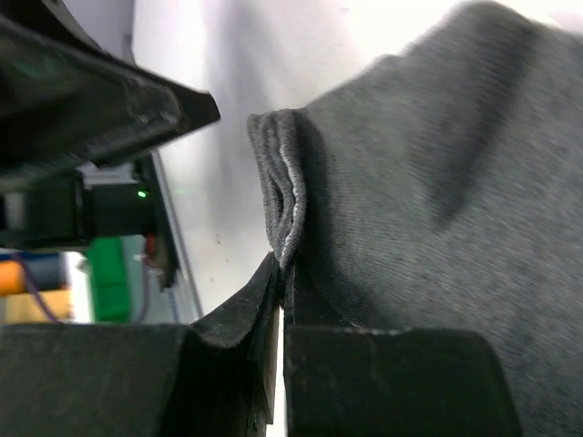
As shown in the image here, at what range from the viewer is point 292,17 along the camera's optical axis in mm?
160

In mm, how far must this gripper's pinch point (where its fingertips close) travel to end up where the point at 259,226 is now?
61

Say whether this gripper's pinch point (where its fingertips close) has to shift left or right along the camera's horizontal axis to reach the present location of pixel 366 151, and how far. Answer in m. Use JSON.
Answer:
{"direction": "right", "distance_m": 0.029}

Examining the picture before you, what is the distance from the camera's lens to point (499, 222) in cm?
9.0

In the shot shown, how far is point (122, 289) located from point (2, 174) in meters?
0.624

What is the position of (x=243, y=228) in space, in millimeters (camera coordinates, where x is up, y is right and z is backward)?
(-8, -35, -225)

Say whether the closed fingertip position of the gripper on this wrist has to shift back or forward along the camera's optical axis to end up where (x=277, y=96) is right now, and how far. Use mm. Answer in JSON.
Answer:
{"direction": "forward", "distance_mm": 29}

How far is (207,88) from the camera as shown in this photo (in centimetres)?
26.0

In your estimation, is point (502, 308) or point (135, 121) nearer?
point (502, 308)

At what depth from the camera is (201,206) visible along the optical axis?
0.961ft

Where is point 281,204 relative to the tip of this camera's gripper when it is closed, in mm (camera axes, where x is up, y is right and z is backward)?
(24, -2, -2)

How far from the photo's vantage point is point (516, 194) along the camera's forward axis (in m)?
0.087

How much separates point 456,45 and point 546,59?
22 mm

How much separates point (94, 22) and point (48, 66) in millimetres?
472

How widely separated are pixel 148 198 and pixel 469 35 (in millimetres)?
381

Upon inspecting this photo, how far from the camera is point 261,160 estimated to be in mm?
153

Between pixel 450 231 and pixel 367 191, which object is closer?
pixel 450 231

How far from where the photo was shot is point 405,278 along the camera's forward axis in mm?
114

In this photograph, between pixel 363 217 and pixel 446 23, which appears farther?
pixel 363 217

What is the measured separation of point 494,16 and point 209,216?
0.231 meters

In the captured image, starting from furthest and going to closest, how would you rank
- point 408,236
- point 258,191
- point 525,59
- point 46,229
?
1. point 46,229
2. point 258,191
3. point 408,236
4. point 525,59

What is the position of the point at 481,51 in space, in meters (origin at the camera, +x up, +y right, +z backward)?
(0.041, 0.045, -0.088)

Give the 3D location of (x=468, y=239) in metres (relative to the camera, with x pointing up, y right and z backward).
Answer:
(-0.006, 0.046, -0.097)

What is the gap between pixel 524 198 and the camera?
0.086 metres

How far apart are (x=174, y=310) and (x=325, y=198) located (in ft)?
1.024

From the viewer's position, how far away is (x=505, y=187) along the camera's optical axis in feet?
0.292

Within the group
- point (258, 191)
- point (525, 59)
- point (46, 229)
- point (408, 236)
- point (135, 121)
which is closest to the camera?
point (525, 59)
